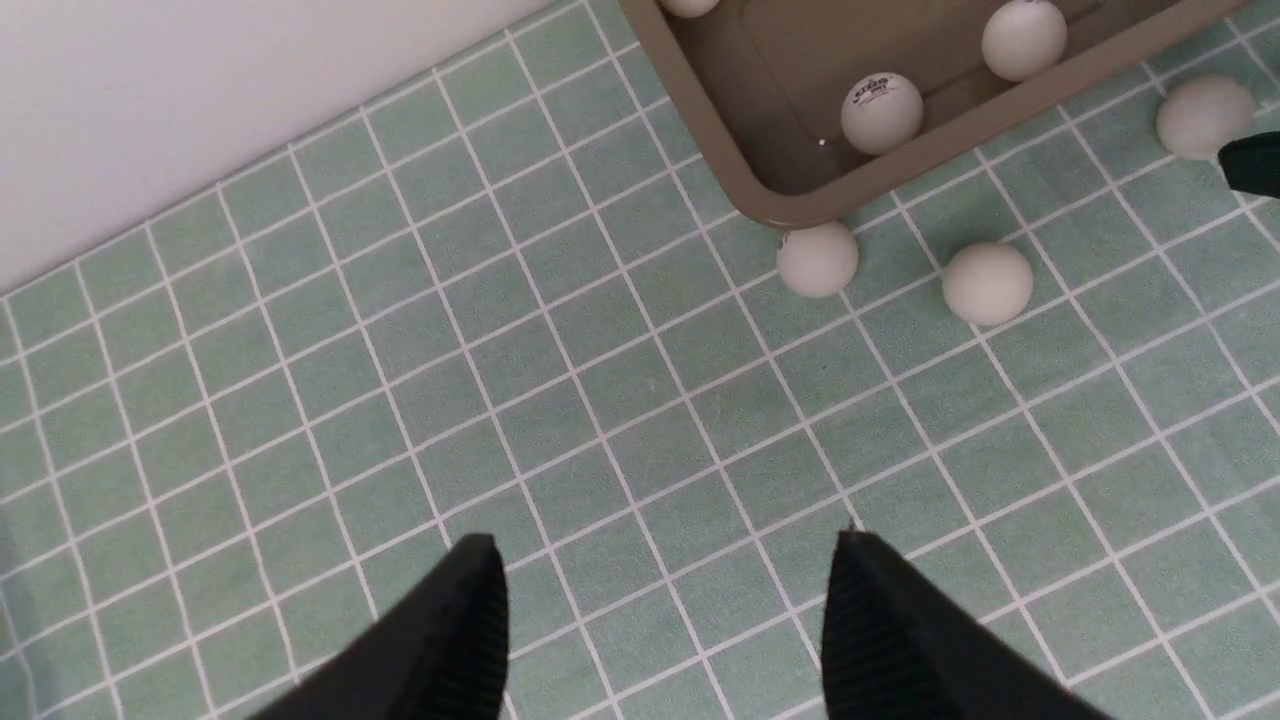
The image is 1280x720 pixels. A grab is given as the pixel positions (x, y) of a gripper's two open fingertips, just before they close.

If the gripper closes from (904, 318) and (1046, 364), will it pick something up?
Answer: No

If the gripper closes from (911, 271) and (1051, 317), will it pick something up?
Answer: Yes

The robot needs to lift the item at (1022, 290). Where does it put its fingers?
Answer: [[925, 262], [1037, 326]]

